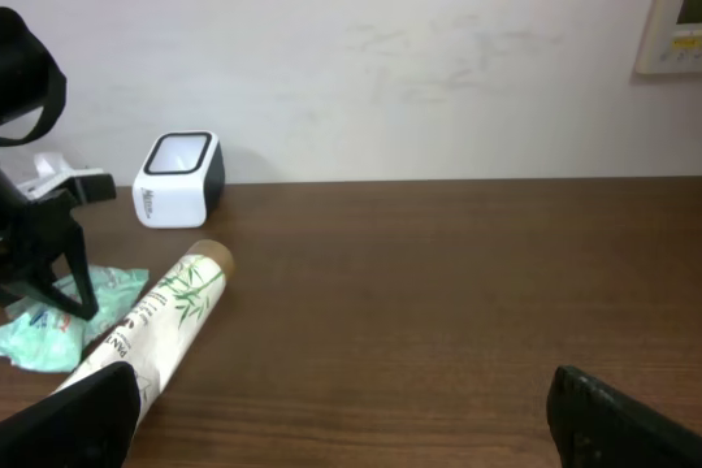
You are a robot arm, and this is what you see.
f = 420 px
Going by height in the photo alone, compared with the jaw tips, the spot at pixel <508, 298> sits higher.
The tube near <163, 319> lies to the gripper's left.
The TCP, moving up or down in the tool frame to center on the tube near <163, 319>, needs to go 103 millimeters down.
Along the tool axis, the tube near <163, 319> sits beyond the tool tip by 166 millimeters.
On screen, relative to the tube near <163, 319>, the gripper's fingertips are lower.
